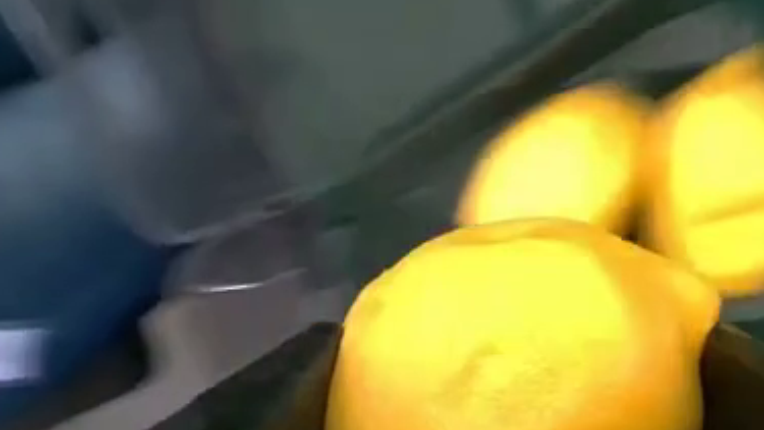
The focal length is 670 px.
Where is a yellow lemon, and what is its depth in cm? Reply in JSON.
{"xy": [740, 172], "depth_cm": 17.6}
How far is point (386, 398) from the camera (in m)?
0.086
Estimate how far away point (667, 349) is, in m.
0.090
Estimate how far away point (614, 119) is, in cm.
19.2
